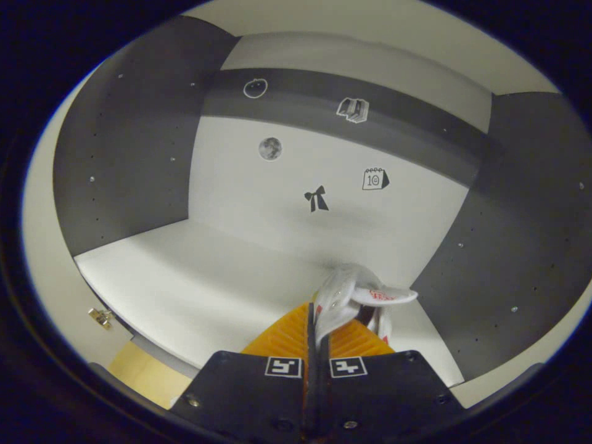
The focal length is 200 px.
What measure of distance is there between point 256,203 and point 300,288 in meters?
0.18

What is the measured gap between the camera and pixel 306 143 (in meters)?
0.28

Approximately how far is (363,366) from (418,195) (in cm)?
28.7

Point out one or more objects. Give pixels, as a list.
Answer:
- white shoe [349, 295]

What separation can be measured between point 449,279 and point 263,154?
1.212ft

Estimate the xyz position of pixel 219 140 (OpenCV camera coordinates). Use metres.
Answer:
(-0.140, -0.164, 0.310)

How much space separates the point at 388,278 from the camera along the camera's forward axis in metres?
0.34

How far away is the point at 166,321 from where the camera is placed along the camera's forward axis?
13.8cm

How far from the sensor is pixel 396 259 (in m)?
0.32

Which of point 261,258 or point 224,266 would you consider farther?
point 261,258

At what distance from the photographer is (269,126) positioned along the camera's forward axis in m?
0.28

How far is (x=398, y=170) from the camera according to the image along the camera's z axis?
25.8 centimetres

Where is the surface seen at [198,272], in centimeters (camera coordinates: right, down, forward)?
(-13.3, 7.6, 23.7)

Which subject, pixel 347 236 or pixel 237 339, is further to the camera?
pixel 347 236

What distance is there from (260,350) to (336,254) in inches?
11.01

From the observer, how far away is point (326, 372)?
2.33 inches

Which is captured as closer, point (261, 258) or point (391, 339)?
point (391, 339)

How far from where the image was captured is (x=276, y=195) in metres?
0.33
